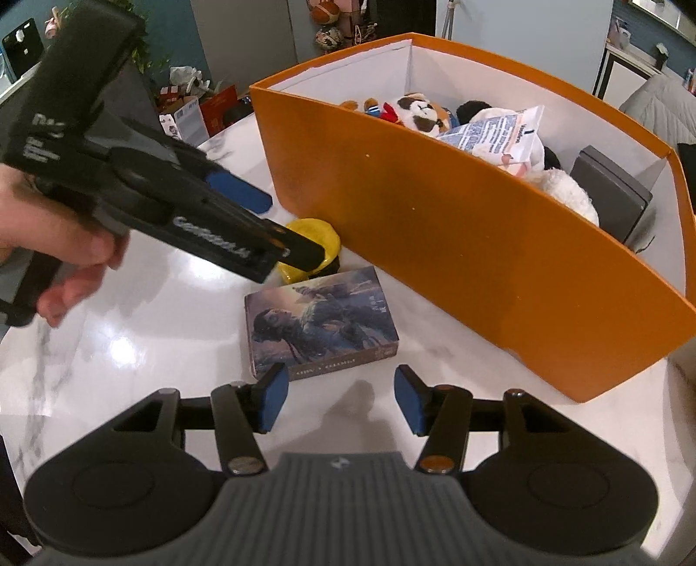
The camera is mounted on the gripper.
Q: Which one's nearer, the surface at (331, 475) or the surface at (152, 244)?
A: the surface at (331, 475)
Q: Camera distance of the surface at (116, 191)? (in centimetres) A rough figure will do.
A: approximately 9 centimeters
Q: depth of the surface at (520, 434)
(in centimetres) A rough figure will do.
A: approximately 6 centimeters
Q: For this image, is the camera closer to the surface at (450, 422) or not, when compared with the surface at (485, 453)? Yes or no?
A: yes
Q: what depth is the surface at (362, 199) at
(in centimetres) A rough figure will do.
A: approximately 19 centimeters
